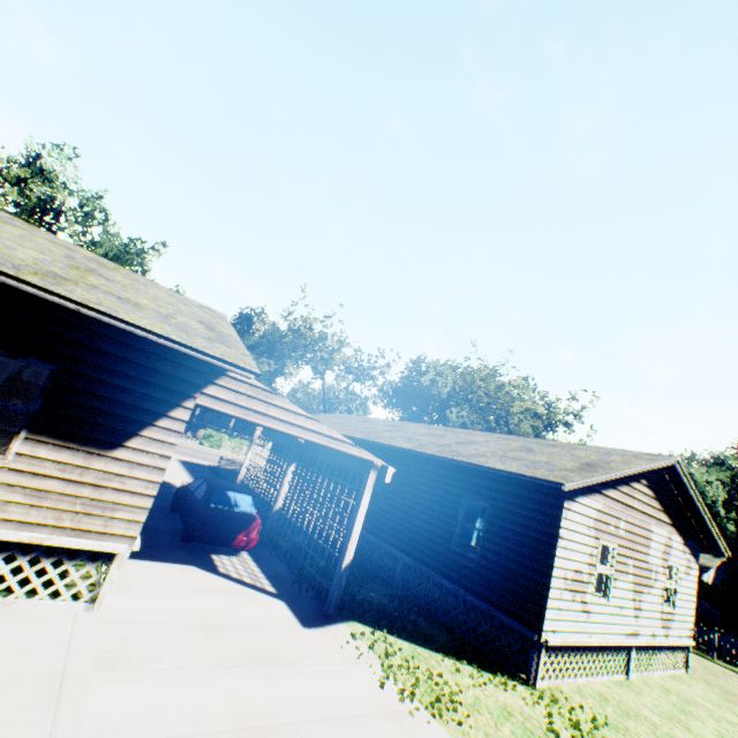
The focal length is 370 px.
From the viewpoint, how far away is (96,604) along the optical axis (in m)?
6.09

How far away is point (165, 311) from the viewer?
750 centimetres

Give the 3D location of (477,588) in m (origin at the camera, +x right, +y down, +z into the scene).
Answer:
(3.00, 6.04, 10.15)

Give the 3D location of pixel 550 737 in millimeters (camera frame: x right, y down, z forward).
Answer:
(3278, 6650, 6660)

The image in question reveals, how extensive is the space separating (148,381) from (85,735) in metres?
4.66

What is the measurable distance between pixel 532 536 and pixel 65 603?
980 centimetres

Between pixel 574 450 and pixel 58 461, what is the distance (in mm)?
14058

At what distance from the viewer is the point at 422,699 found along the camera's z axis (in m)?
6.57

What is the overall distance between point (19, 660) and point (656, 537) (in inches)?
630

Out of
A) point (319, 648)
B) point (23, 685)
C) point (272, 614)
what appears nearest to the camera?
point (23, 685)

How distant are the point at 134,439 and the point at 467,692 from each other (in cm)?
799

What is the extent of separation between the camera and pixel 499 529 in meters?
10.3

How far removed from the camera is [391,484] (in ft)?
47.6

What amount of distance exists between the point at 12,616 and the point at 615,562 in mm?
13476

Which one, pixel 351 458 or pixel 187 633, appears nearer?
pixel 187 633

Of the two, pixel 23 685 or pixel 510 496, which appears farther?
pixel 510 496

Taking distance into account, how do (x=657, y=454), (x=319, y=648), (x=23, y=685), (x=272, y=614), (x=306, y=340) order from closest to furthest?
1. (x=23, y=685)
2. (x=319, y=648)
3. (x=272, y=614)
4. (x=657, y=454)
5. (x=306, y=340)

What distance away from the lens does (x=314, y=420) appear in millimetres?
8383

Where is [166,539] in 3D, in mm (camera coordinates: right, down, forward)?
(-5630, 4732, 10266)

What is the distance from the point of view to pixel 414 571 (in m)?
12.2

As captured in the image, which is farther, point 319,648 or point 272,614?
point 272,614

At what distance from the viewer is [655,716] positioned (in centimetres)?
889

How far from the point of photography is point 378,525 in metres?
14.2
